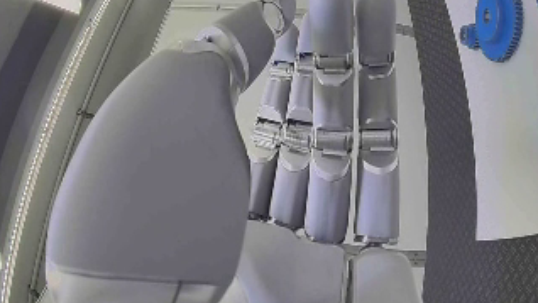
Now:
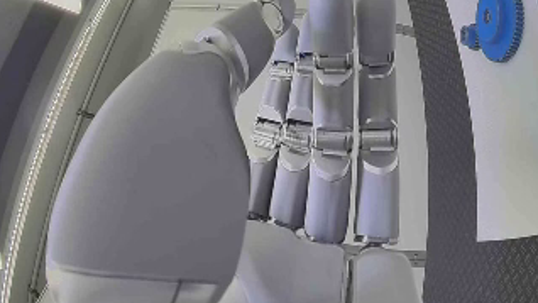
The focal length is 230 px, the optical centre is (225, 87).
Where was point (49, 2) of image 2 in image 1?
[49, 2]
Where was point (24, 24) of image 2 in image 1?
[24, 24]
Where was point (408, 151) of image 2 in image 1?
[408, 151]
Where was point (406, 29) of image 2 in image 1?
[406, 29]
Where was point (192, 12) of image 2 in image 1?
[191, 12]
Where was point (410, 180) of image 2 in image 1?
[410, 179]
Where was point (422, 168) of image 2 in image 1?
[421, 168]
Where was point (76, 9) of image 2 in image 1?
[76, 9]
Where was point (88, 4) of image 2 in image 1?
[88, 4]
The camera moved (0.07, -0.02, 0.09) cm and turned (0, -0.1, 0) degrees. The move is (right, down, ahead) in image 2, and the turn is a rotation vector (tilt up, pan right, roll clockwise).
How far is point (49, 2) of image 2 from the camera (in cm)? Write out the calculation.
In image 1: (49, 2)
Lens distortion: too large to triangulate
Estimated depth ≈ 100.1 cm
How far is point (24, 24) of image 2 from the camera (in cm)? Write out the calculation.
In image 1: (24, 24)
Lens distortion: too large to triangulate
Estimated depth ≈ 112.0 cm
